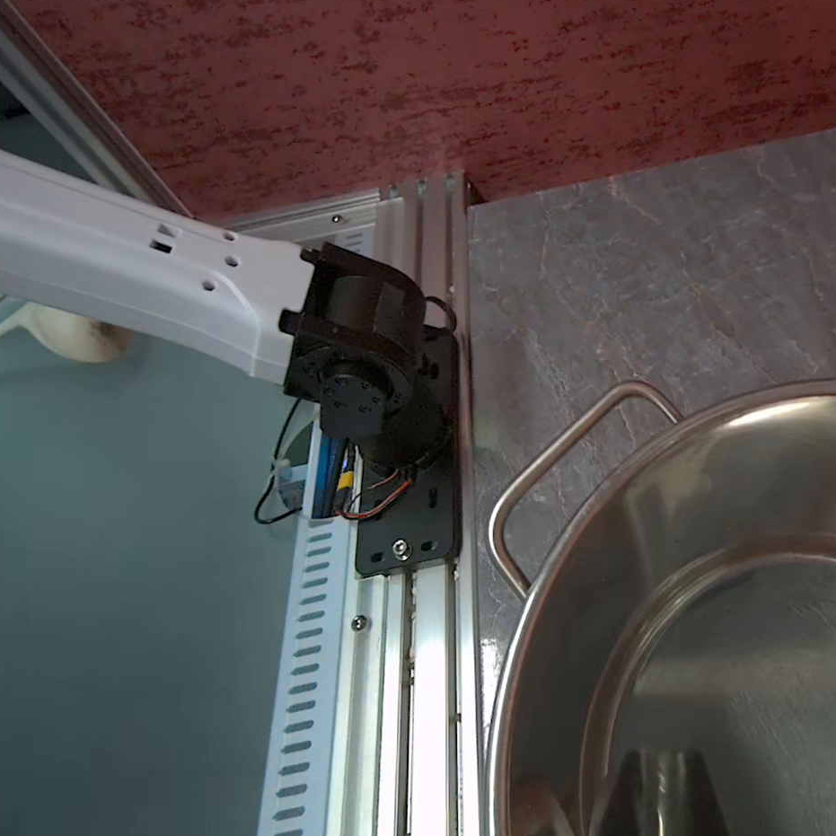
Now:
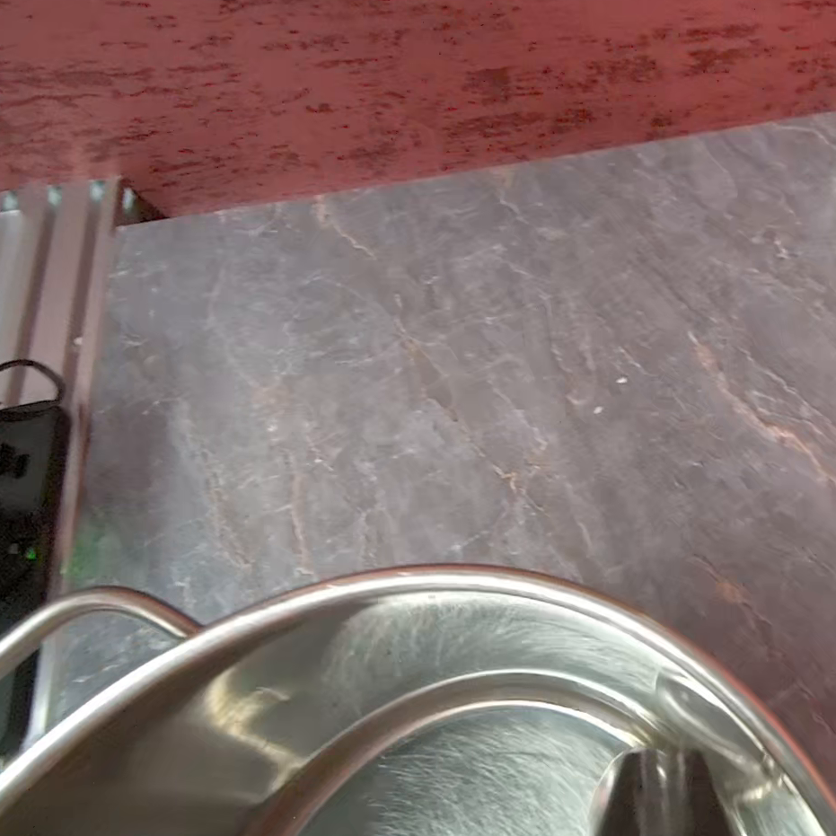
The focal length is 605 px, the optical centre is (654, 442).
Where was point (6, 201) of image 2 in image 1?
[391, 192]
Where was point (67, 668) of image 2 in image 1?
[479, 509]
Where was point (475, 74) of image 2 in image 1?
[737, 68]
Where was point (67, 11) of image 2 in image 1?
[460, 42]
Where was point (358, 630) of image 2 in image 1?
[776, 438]
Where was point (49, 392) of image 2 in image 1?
[445, 321]
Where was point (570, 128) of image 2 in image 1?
[808, 112]
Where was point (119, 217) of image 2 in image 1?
[467, 200]
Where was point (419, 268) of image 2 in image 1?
[697, 230]
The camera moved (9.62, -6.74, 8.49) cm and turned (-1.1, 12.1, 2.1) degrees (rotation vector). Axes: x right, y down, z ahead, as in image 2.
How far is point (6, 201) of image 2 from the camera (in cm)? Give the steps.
In image 1: (391, 192)
Lens distortion: small, but non-square pixels can throw off triangulation
Depth by eye ~ 47.0 cm
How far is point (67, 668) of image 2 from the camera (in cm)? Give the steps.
In image 1: (479, 509)
Lens distortion: small, but non-square pixels can throw off triangulation
Depth by eye ~ 31.7 cm
